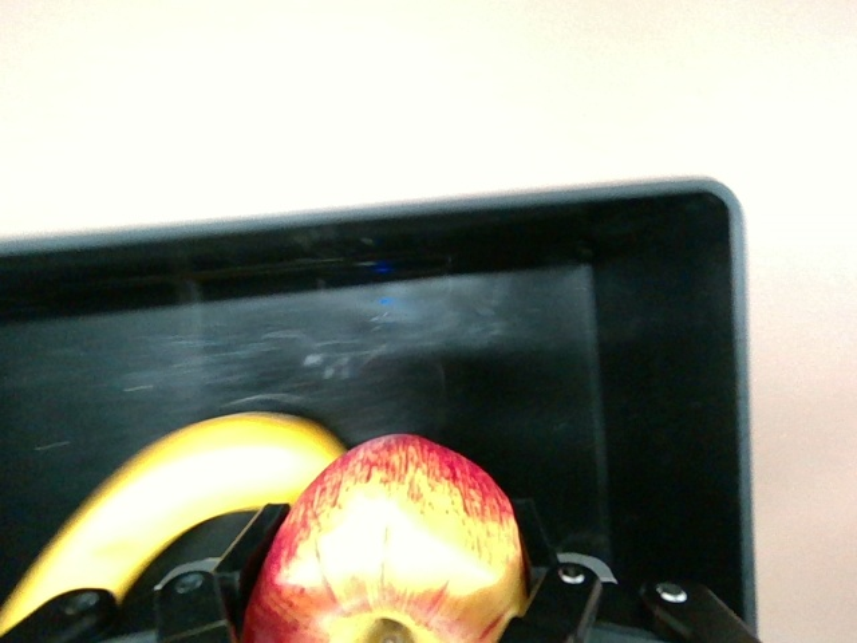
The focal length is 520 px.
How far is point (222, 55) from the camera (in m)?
0.230
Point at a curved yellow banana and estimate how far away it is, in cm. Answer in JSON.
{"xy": [245, 461], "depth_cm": 21.1}
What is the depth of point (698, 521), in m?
0.181
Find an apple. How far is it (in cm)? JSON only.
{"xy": [397, 549], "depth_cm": 11.4}
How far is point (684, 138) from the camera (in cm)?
24.8
